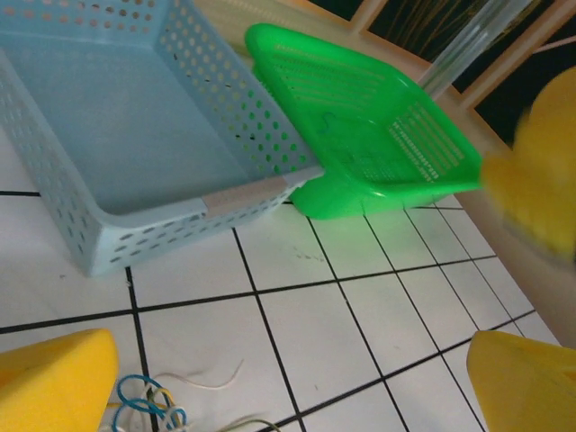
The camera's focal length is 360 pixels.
At what distance from the camera does the spot at x=127, y=111 appear? Answer: ~0.352 m.
I'm trying to figure out if the spot at x=517, y=160 or the spot at x=454, y=172 is closer to the camera. Which? Answer: The spot at x=517, y=160.
Depth reading at the spot at x=522, y=255? Answer: ~0.629 m.
How far is the spot at x=376, y=16 from where the picture was taken? Answer: ~0.596 m.
Work out how far the spot at x=568, y=243 is from the camera's viewpoint. Answer: ~0.177 m.
how far is it the spot at x=454, y=172 to the spot at x=376, y=16 Answer: ~0.292 m.
